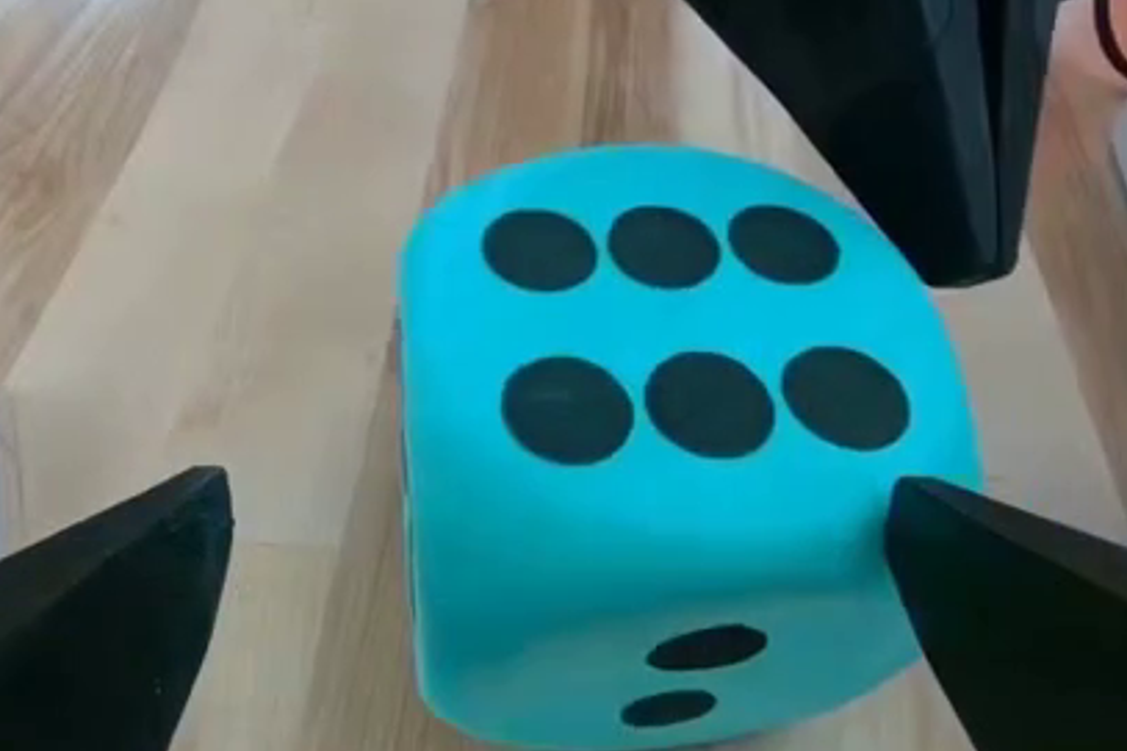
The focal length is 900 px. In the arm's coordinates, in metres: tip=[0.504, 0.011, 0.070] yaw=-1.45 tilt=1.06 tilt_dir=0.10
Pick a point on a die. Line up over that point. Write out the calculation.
Die: pixel (688, 450)
Where the gripper would land: (568, 508)
Offset right in the picture ≈ 0.015 m
Offset up in the picture ≈ 0.005 m
Picture right, in the arm's axes = (cos(yaw), sin(yaw)) = (cos(-1.45), sin(-1.45)) = (0.121, -0.993)
Picture up, in the arm's axes = (-sin(yaw), cos(yaw)) = (0.993, 0.121)
Move = offset right * picture right + offset up * picture up = 0.015 * (0.121, -0.993) + 0.005 * (0.993, 0.121) = (0.007, -0.014) m
Target = tip + move = (0.504, 0.011) + (0.007, -0.014) = (0.511, -0.003) m
Distance to move = sqrt(0.007^2 + (-0.014)^2) = 0.016 m
Lined up before the move (within 0.02 m)? 0.016 < 0.02, so yes
